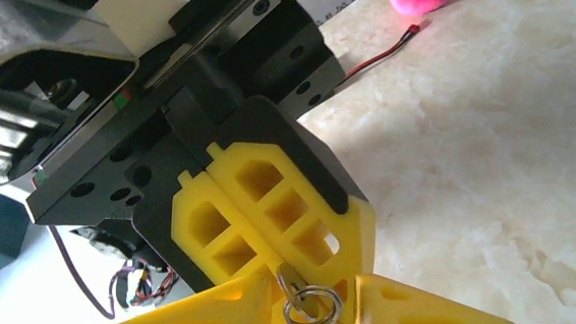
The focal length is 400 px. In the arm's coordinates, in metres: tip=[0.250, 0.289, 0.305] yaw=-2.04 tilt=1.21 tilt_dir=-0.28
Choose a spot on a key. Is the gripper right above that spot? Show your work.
Key: pixel (288, 284)
Spot straight below the gripper: (341, 315)
Gap right in the picture ≈ -0.010 m
Gap up in the picture ≈ 0.006 m
Picture right, in the arm's axes = (cos(yaw), sin(yaw)) = (cos(-2.04), sin(-2.04)) = (-0.452, -0.892)
Picture up, in the arm's axes = (-sin(yaw), cos(yaw)) = (0.892, -0.452)
Move = gap right × picture right + gap up × picture up = -0.010 × (-0.452, -0.892) + 0.006 × (0.892, -0.452) = (0.010, 0.006) m
New position = tip + move = (0.250, 0.289) + (0.010, 0.006) = (0.260, 0.295) m
Distance to move = √(0.010² + 0.006²) = 0.012 m
Lined up (within 0.02 m)? 0.012 < 0.02, so yes
